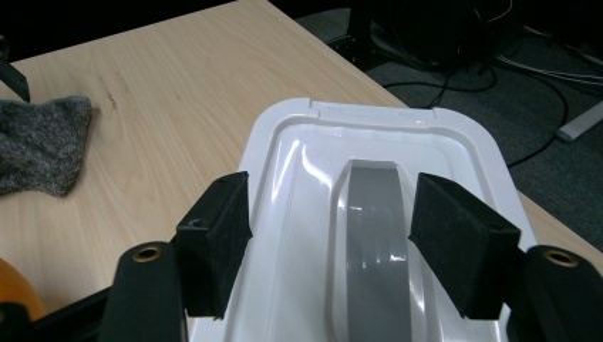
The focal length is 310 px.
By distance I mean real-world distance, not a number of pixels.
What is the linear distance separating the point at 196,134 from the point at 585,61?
88.20 inches

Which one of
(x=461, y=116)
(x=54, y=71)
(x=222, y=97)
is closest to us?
(x=461, y=116)

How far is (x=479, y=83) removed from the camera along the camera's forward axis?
1585 millimetres

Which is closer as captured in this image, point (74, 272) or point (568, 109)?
point (74, 272)

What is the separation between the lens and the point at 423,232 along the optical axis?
0.314 feet

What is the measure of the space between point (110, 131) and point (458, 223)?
0.433m

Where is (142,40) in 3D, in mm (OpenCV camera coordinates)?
(-271, -226, 527)

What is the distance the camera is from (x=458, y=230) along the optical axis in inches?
3.06

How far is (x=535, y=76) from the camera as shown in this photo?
5.356 feet

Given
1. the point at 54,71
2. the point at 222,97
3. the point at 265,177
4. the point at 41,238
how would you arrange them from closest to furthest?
the point at 265,177 → the point at 41,238 → the point at 222,97 → the point at 54,71

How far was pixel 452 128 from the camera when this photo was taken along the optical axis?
0.216 meters

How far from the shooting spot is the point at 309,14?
1652 mm

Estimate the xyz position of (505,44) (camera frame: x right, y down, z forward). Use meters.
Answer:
(1.135, -0.704, 1.695)

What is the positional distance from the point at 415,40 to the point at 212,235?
1.751 metres

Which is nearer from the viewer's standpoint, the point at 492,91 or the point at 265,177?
the point at 265,177

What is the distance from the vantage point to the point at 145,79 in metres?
0.464

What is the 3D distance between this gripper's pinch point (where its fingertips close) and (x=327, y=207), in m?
0.066

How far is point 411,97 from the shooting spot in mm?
1508

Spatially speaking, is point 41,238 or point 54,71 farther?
point 54,71

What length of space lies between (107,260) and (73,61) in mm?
370

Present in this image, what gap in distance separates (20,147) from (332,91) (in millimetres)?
373

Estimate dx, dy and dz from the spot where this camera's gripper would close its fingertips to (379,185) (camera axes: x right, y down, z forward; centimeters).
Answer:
(2.9, -0.2, 3.8)

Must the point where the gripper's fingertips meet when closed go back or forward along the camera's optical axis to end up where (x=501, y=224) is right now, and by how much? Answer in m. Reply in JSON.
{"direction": "back", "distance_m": 0.043}

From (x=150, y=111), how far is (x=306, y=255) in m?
0.355

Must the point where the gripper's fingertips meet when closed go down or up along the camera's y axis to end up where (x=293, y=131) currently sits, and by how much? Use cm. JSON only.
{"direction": "up", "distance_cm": 3.7}

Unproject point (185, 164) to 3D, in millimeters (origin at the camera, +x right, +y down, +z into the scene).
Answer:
(-136, -9, 364)

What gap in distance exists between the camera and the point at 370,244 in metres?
0.131
